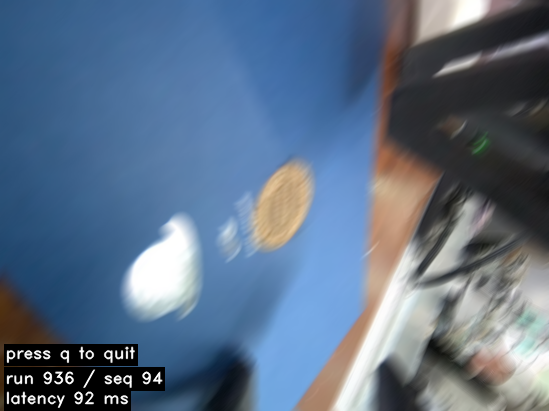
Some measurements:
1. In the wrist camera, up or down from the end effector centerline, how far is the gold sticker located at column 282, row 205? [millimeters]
45 mm up
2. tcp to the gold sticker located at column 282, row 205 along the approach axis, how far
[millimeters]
18 mm
